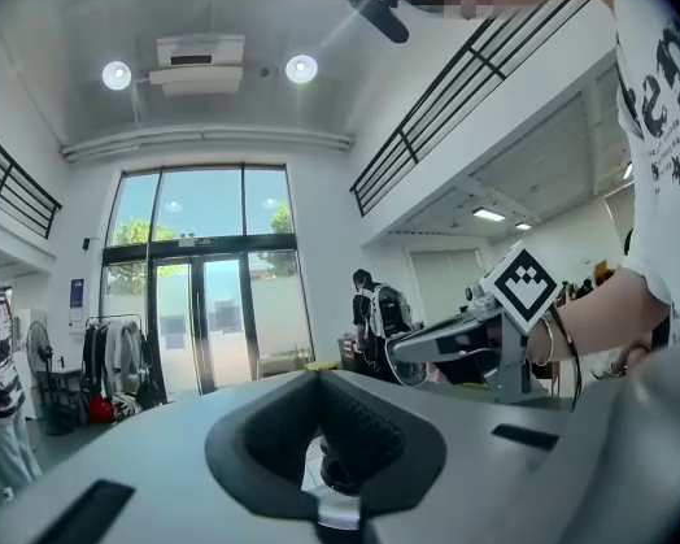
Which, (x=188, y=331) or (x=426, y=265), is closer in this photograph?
(x=188, y=331)

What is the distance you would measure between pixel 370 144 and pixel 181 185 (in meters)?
4.18

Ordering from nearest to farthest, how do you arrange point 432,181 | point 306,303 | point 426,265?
point 432,181, point 306,303, point 426,265

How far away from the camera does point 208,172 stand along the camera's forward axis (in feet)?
11.63

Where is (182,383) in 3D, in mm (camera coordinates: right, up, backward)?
(-2577, -1878, -2380)

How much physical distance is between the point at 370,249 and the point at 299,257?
158.3 centimetres

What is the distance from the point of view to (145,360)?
2.02 meters

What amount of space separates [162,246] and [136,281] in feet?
2.66

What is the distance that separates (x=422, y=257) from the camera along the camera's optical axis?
16.268 ft

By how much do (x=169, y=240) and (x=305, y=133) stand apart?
144.12 inches

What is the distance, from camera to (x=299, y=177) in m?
4.08

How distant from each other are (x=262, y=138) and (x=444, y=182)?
12.423 feet

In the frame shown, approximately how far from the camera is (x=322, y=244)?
12.730ft

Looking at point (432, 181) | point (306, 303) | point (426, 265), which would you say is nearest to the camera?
point (432, 181)

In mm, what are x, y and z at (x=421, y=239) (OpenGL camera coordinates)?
(2148, 856, -5044)

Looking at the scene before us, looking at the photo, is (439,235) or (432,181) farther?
(439,235)

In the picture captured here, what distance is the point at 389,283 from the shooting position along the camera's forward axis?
14.056 ft

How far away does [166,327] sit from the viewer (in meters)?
2.51

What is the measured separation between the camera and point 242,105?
338.4 centimetres

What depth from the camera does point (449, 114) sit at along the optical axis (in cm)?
220.4

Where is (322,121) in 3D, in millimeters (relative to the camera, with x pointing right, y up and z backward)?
(-368, 3914, -4376)

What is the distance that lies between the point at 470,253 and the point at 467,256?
8.93 inches

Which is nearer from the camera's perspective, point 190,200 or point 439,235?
point 190,200
